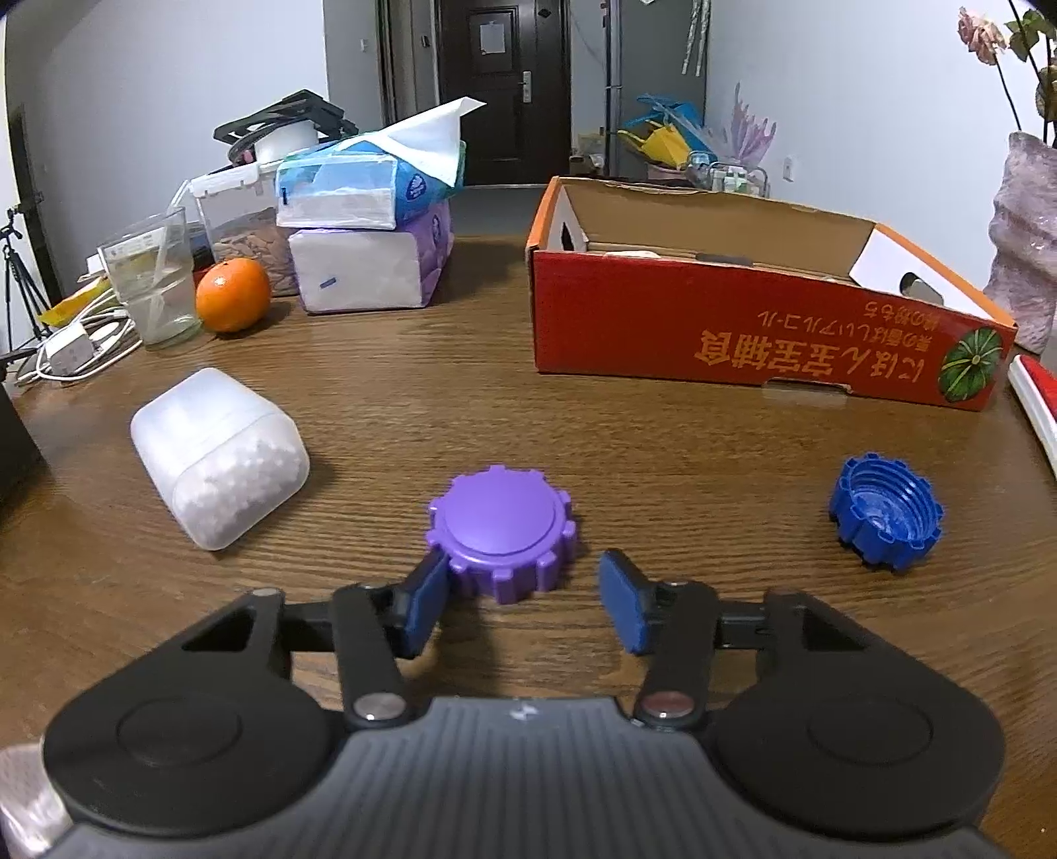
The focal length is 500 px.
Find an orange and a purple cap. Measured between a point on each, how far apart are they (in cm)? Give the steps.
Orange: pixel (232, 297), depth: about 31.4 cm
Purple cap: pixel (504, 526), depth: about 15.9 cm
Offset across the image: about 25.4 cm
Depth offset = 31.4 - 15.9 = 15.5 cm
Total distance = sqrt(offset across the image^2 + depth offset^2) = sqrt(25.4^2 + 15.5^2) = 29.8 cm
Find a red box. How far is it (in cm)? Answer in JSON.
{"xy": [647, 281], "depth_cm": 22.5}
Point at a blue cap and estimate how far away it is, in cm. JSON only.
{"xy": [886, 511], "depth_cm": 17.7}
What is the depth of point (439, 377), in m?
0.272
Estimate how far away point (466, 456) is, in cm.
22.1
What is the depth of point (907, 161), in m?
0.757
